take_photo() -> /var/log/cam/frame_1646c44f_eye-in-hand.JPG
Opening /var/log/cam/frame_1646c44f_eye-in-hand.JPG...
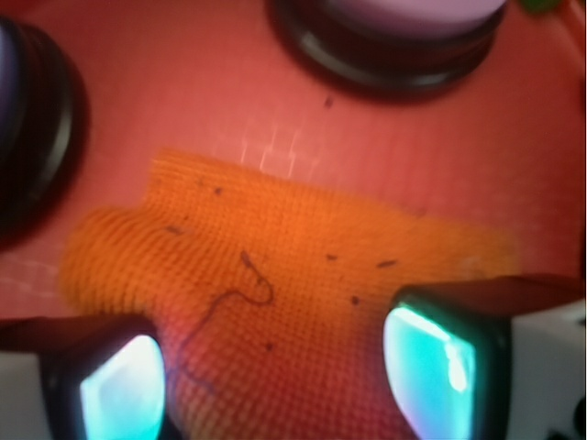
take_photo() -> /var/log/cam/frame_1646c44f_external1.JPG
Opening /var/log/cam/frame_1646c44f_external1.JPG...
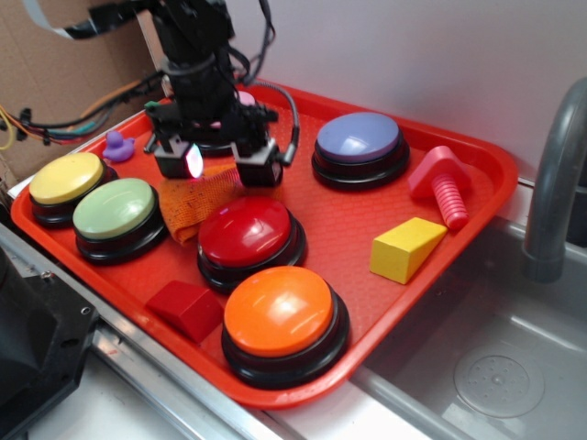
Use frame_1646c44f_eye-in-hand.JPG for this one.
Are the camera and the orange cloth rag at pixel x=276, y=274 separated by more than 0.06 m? yes
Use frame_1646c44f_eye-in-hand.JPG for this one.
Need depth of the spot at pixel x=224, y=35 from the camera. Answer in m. 0.104 m, roughly.
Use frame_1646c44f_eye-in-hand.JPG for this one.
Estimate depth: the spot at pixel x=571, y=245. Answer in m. It's 0.104 m away.
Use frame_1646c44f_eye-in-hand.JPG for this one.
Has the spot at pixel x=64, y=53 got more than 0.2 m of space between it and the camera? no
